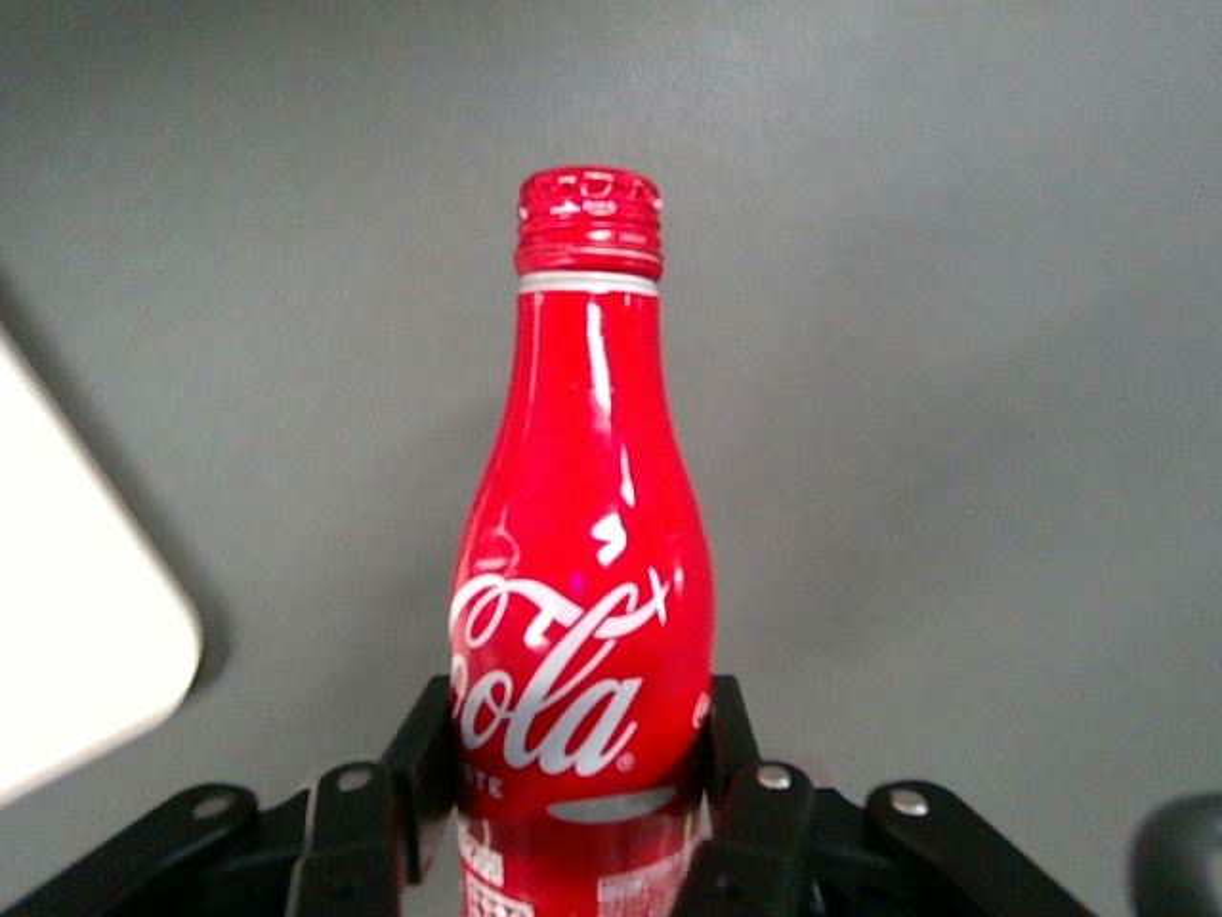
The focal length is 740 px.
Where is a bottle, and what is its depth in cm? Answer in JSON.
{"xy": [583, 577], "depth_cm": 12.0}
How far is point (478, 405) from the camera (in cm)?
30.5
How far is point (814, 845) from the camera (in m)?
0.096
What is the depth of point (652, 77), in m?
0.291
